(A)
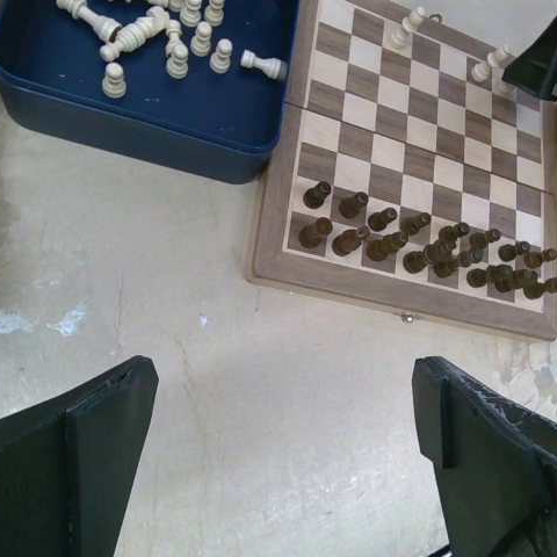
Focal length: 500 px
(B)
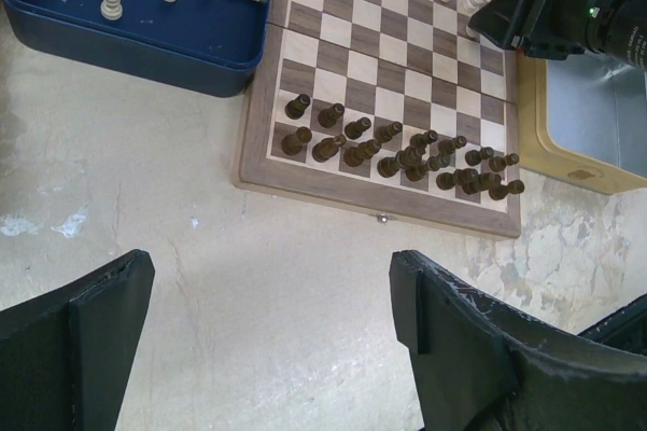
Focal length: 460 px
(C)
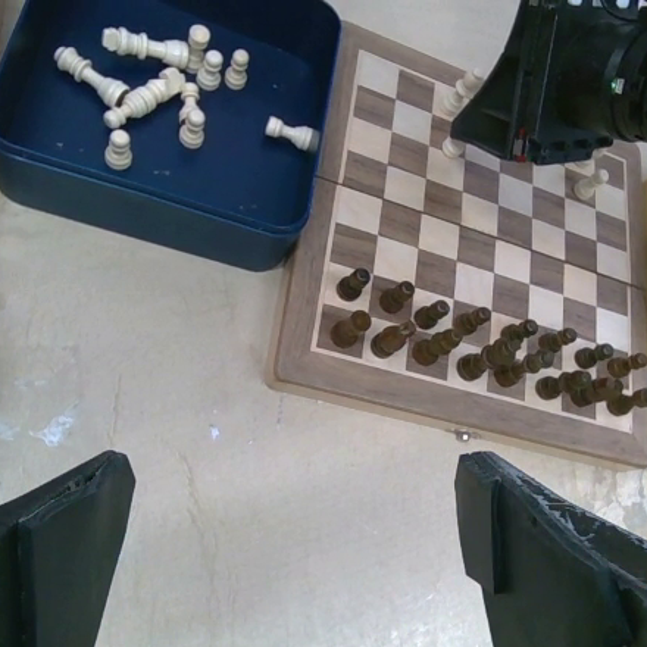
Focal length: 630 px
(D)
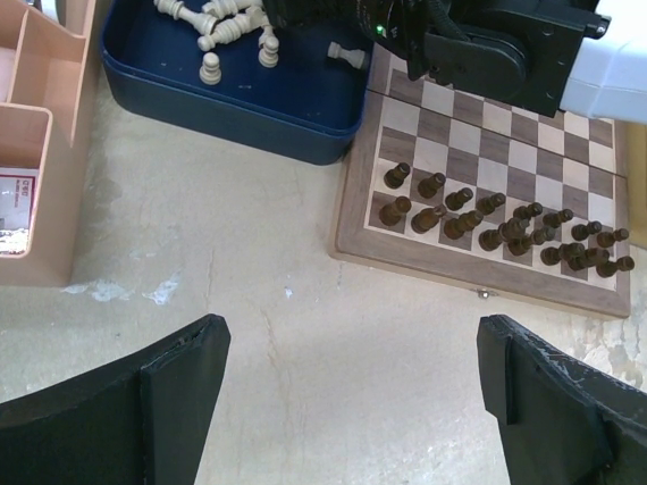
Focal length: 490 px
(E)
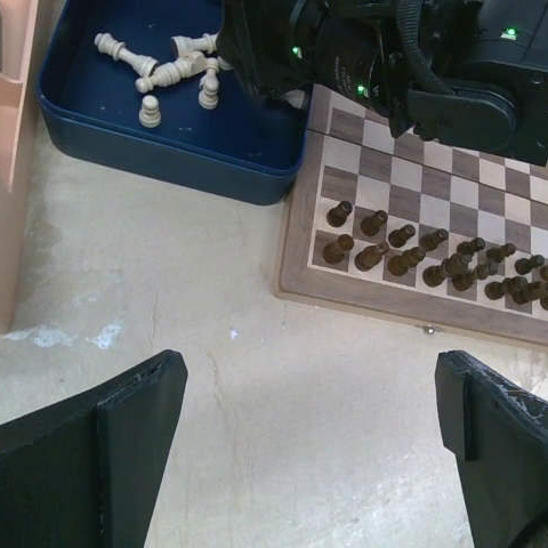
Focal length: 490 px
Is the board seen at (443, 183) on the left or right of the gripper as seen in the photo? right
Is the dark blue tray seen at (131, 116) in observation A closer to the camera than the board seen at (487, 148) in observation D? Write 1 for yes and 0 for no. 1
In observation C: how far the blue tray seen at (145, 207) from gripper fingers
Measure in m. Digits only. 0.259
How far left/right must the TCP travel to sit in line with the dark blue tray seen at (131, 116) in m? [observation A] 0.110 left
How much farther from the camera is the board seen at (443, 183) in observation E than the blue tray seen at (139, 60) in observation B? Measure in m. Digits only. 0.105
